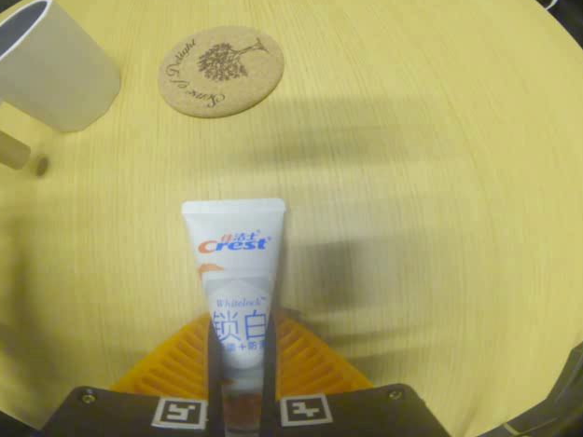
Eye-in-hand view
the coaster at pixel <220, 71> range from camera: 18.1 cm.
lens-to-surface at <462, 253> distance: 15.9 cm.
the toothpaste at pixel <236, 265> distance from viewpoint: 12.7 cm.
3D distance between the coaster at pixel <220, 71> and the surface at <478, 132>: 18.6 cm.
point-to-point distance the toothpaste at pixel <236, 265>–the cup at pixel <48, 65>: 16.8 cm.
